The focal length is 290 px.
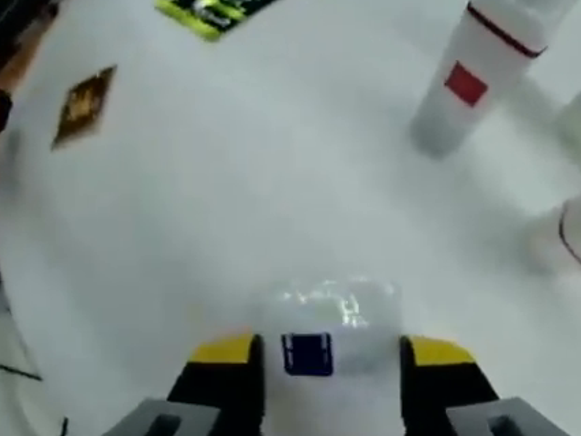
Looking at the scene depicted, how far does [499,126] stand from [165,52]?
0.238 metres

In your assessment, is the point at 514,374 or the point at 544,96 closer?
the point at 514,374

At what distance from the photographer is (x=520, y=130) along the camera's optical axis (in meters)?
0.133

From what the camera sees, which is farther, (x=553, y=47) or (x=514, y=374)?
(x=553, y=47)

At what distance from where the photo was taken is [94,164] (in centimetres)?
17.0

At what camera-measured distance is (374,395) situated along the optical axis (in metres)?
0.120

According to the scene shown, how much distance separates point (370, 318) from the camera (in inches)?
4.99

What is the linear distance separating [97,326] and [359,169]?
18.7 cm

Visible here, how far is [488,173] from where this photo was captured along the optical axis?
13.2 cm

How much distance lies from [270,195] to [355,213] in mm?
43

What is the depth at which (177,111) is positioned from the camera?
0.543ft

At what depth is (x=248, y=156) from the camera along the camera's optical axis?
0.499ft

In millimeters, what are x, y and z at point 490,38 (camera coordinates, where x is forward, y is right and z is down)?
(61, 60, -57)

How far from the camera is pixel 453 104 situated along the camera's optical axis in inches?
3.91

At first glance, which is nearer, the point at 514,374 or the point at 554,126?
the point at 514,374

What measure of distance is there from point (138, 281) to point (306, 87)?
0.147 metres

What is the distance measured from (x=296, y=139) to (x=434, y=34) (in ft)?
0.416

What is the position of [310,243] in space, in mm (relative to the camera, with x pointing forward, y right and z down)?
(139, 9, 12)

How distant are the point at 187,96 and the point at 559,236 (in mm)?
222

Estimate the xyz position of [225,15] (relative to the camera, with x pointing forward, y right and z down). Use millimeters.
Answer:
(177, -55, -151)

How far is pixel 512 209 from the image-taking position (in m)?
0.126
